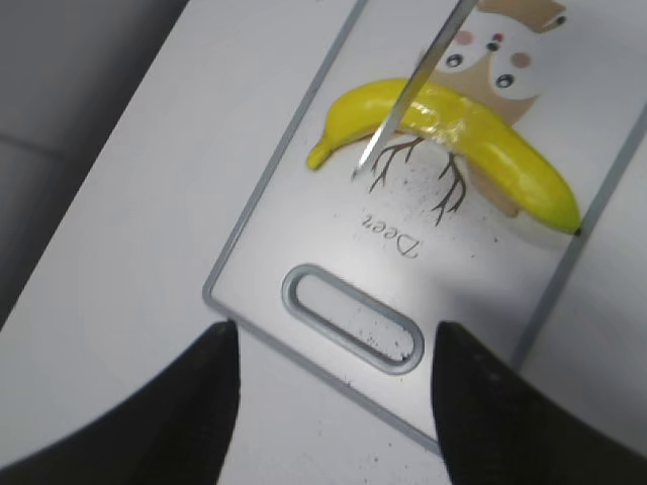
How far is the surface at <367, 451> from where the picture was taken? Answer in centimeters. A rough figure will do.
34 cm.
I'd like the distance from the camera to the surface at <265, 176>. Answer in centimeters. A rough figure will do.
38 cm.
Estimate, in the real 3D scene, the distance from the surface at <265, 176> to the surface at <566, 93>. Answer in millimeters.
217 mm.
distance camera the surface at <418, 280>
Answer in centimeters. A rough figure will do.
34 cm.
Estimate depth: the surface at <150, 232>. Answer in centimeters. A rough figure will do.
41 cm.
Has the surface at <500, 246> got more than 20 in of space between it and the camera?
Nope.
